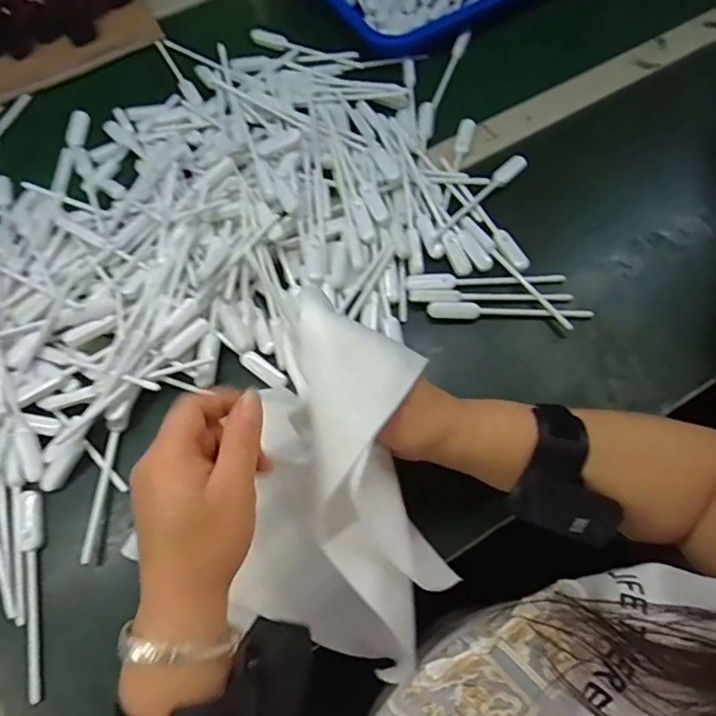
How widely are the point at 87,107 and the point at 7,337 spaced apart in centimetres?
29.8

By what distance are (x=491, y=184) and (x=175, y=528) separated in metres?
0.419

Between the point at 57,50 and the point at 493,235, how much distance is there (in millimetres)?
534

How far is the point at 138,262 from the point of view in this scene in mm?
474

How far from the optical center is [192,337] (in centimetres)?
44.7

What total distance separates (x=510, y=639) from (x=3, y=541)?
1.202ft

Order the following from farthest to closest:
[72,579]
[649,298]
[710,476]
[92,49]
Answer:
[92,49] > [649,298] > [72,579] > [710,476]

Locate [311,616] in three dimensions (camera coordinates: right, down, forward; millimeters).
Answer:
(-33, 184, 382)

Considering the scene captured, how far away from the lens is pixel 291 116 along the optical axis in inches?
21.54

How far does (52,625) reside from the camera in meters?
0.391

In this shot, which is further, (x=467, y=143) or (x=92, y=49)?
(x=92, y=49)

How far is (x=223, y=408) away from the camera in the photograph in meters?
0.308

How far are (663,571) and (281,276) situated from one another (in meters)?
0.354

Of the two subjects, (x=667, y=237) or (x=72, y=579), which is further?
(x=667, y=237)

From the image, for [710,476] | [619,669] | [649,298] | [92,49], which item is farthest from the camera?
[92,49]

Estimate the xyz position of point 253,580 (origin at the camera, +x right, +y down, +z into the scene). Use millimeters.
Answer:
(-76, 161, 388)

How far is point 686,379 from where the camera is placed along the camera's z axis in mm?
448

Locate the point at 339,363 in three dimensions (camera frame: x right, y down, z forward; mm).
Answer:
(-12, 3, 336)

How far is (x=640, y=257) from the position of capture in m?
0.496

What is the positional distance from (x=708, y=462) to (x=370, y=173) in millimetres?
364

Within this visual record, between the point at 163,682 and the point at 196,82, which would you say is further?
the point at 196,82

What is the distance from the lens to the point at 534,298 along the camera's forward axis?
0.475 m

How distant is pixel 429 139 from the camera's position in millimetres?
556
